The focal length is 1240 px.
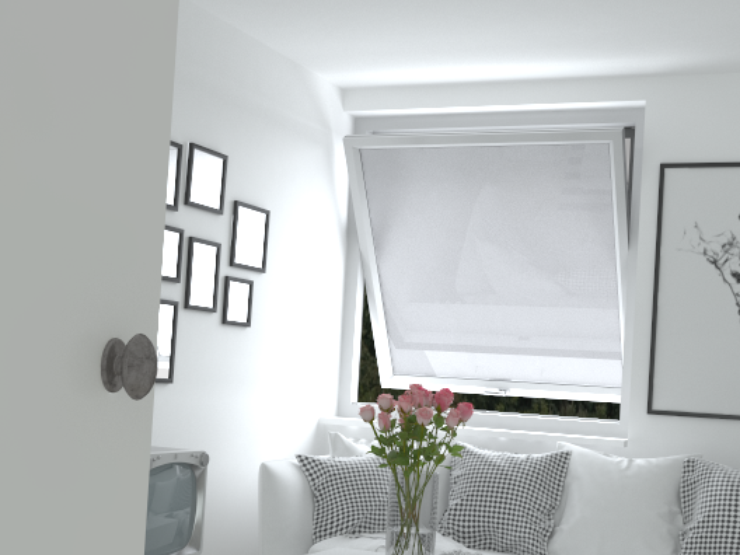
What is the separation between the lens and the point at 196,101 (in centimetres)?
474

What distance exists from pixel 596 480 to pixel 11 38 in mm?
4454

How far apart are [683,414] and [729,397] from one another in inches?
7.8

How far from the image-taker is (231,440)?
5.04 meters

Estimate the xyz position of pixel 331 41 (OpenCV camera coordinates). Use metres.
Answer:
(-0.16, -0.97, 5.15)

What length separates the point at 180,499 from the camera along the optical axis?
3945mm

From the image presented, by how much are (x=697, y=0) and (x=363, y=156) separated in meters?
1.92

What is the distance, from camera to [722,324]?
17.2 ft

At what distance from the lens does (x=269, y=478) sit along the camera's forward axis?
15.8 ft

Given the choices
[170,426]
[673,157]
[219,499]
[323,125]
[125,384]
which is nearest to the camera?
[125,384]

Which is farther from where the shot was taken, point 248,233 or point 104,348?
point 248,233

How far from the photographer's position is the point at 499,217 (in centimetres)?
575

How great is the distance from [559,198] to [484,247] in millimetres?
448

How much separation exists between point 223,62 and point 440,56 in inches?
37.7

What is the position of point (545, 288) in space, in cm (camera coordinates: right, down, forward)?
(82, 5, 582)

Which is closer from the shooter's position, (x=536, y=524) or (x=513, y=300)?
(x=536, y=524)

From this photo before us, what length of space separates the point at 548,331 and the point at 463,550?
1460 millimetres

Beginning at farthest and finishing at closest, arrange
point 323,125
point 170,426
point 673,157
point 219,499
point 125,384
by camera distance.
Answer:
point 323,125 → point 673,157 → point 219,499 → point 170,426 → point 125,384

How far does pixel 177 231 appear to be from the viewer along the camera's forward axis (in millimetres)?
4594

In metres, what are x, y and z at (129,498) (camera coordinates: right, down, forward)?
(-0.15, 0.14, 0.78)

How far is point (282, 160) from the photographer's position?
17.8 ft

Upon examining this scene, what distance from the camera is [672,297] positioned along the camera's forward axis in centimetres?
532

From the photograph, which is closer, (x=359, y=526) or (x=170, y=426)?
(x=170, y=426)
